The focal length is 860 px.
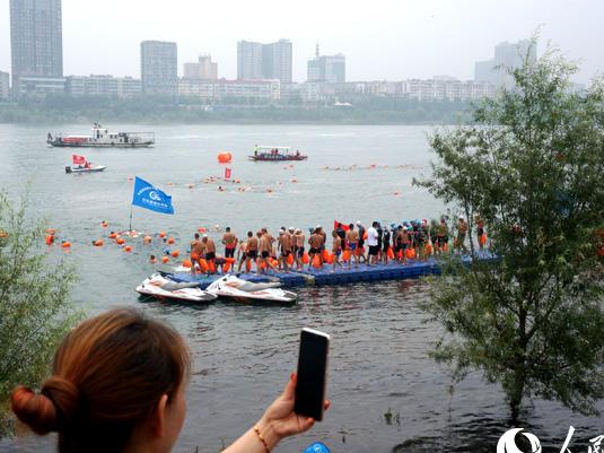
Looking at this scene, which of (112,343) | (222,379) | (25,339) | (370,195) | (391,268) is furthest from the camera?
(370,195)

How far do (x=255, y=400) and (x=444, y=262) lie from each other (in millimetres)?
5425

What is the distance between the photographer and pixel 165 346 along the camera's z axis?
97.4 inches

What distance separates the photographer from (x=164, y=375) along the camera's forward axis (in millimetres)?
2457

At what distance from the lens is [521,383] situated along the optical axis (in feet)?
54.7

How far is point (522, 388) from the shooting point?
16.8 m

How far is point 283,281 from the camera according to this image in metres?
30.6

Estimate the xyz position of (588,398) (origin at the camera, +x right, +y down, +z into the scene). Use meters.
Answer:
(5.85, 3.51, 17.77)

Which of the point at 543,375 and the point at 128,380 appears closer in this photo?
the point at 128,380

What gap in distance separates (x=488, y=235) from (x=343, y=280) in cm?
1546

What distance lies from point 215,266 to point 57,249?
13259mm

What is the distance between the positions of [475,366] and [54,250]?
28791 mm

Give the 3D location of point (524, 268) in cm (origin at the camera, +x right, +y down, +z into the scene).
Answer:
(404, 76, 1580)

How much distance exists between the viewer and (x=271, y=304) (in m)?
28.3

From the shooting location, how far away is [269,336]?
81.2 feet

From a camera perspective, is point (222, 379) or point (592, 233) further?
point (222, 379)

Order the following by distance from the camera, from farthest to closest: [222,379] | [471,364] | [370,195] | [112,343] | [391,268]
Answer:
1. [370,195]
2. [391,268]
3. [222,379]
4. [471,364]
5. [112,343]

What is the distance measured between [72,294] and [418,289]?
12837 mm

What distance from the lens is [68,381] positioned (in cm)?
240

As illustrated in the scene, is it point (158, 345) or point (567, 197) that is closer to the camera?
point (158, 345)

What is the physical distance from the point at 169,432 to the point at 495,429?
1587 centimetres

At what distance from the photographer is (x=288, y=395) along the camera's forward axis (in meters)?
2.88

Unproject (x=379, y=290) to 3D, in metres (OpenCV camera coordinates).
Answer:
(2.74, 2.27, 30.39)
